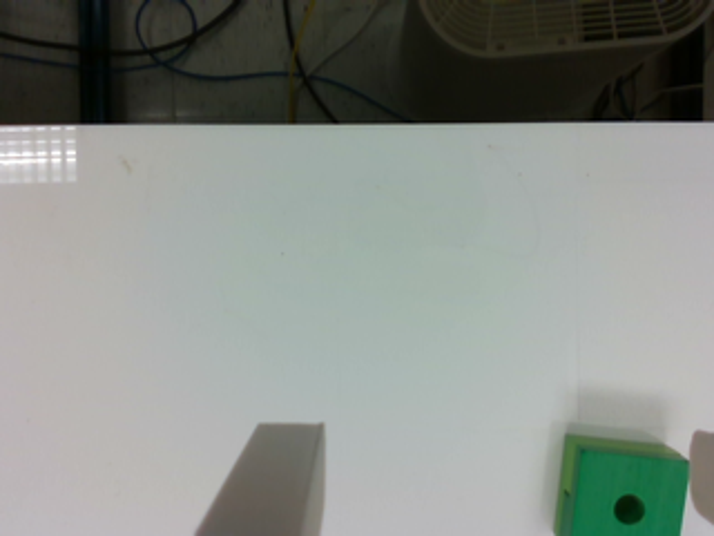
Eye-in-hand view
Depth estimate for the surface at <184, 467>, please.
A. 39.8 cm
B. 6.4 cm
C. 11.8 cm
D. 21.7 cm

A.

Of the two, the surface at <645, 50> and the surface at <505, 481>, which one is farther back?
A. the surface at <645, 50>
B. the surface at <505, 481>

A.

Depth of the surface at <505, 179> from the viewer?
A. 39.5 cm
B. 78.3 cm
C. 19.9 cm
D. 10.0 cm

A.

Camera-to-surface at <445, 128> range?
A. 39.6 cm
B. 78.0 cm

A.

